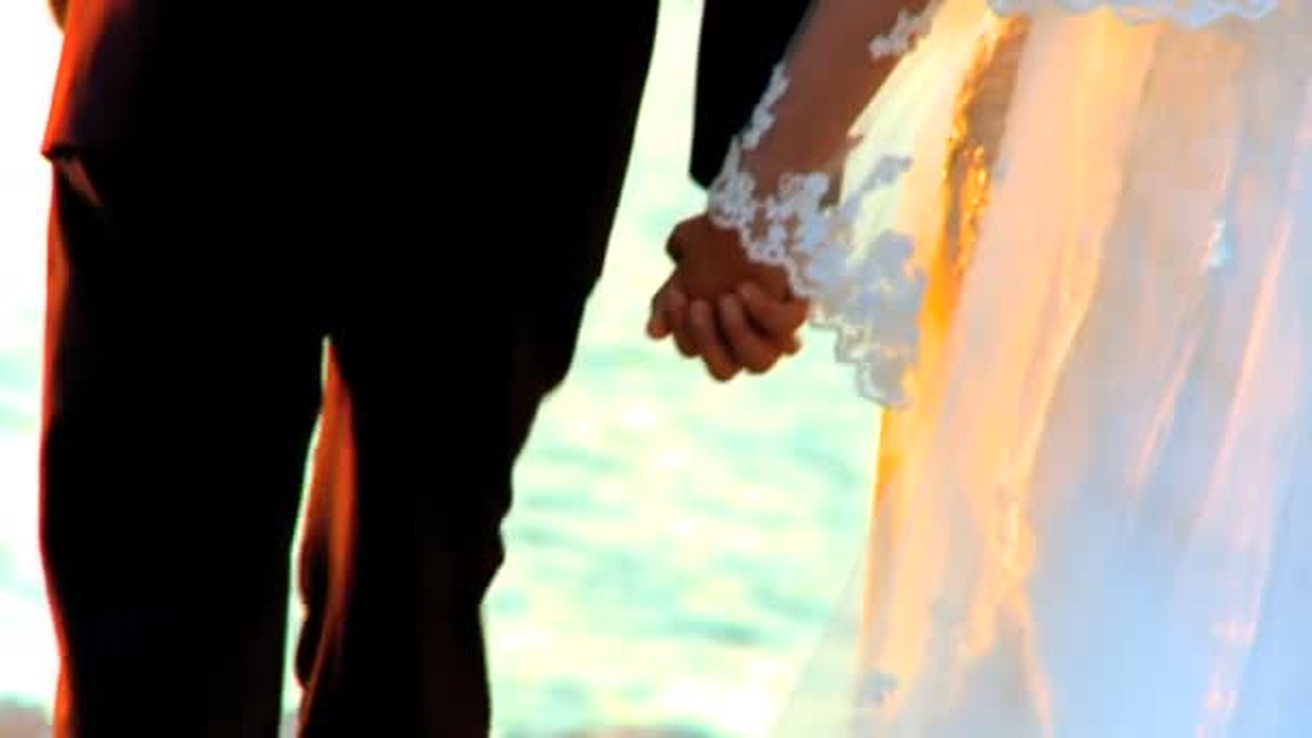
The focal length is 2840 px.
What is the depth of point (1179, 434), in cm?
207.7
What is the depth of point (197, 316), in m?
2.25
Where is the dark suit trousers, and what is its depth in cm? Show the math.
Pixel: (249, 400)
Opposite edges: (113, 736), (631, 44)
Apparent size = √((631 − 113)² + (736 − 44)²) = 864 px
Real size ≈ 71.0 cm
Depth = focal length × real size / apparent size = 2840 × 71.0 / 864 = 233.4 cm
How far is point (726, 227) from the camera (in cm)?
221.5
